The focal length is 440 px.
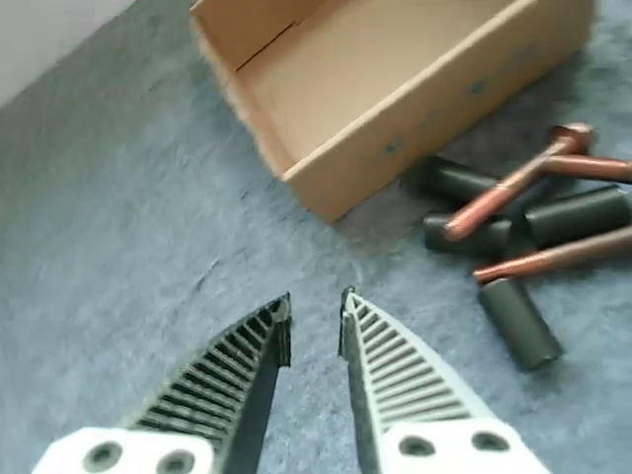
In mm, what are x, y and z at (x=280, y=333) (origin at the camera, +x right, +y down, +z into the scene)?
(-9, 26, 119)

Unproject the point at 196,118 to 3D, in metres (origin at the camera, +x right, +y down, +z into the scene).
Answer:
(-0.084, -0.083, 0.312)

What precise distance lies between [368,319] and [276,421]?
0.121m

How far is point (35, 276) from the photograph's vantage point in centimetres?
33.0

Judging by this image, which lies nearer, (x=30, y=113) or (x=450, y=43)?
(x=450, y=43)

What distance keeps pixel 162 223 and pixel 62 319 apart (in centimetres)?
9.6

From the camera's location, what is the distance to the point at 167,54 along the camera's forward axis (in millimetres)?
351

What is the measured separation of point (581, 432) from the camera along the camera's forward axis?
160mm

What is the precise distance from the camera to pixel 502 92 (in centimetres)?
20.9

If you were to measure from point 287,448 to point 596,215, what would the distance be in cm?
16.3

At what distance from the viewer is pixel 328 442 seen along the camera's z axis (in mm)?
197

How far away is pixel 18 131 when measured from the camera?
41.5cm

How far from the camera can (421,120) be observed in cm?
19.9

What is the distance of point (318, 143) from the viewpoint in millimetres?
252

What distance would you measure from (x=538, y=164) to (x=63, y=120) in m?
0.376

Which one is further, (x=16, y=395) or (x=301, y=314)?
(x=16, y=395)

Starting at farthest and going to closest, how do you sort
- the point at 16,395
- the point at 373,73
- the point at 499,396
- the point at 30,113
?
the point at 30,113, the point at 16,395, the point at 373,73, the point at 499,396

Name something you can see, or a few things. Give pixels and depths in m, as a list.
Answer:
- sleeve (518, 320): 0.169 m
- box (434, 115): 0.200 m
